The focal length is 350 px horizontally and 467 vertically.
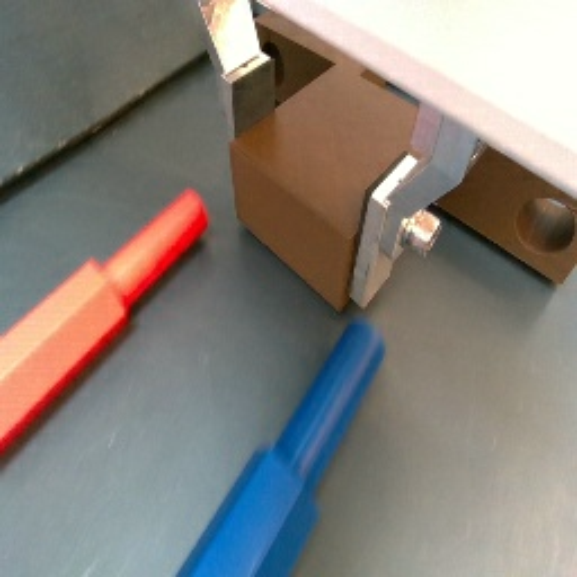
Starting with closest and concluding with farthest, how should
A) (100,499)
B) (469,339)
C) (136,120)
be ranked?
(100,499)
(469,339)
(136,120)

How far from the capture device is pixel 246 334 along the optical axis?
0.448ft

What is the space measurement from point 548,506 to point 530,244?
92 mm

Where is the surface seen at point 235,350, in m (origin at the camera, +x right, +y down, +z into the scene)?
(-0.017, 0.017, 0.133)

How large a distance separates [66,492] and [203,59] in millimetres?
222

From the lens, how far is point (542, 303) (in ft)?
0.471

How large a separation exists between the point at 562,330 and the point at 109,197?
20.6 centimetres

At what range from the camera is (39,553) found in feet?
0.328

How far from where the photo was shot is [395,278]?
15.0 centimetres

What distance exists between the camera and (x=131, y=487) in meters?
0.109

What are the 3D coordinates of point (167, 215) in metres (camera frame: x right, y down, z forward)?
(-0.047, -0.023, 0.144)

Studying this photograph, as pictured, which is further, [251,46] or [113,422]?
[251,46]

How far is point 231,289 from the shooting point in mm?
147

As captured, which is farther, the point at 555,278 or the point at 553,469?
the point at 555,278

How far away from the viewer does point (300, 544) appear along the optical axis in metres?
0.091

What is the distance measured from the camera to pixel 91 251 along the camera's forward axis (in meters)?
0.159

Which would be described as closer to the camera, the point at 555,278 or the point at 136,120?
the point at 555,278

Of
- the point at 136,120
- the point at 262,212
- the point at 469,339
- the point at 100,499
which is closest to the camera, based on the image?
the point at 100,499

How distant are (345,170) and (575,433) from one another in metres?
0.107

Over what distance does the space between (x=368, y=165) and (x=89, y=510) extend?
13.8 cm

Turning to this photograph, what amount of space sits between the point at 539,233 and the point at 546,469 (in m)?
0.092

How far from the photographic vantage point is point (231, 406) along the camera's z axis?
122 millimetres

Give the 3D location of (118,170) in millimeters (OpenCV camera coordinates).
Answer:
(-88, -49, 188)
